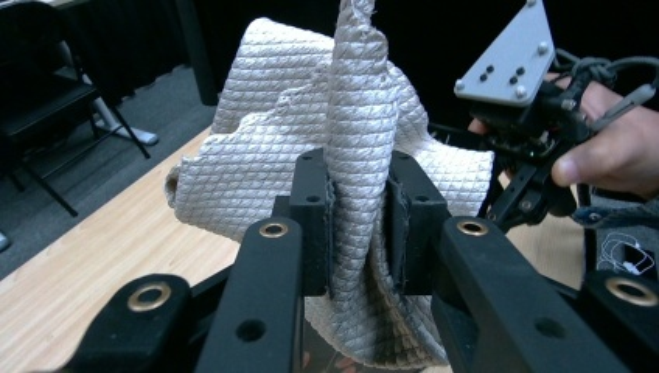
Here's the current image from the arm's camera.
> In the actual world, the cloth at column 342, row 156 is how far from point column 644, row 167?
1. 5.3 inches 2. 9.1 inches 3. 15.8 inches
2.
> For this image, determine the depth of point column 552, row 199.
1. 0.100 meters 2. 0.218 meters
2.
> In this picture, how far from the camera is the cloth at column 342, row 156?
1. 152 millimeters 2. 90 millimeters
2.
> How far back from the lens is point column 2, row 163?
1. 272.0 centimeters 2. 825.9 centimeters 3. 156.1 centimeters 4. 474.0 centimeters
3.
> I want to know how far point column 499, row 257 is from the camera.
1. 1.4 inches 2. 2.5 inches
2.
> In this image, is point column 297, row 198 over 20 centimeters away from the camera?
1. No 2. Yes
1.
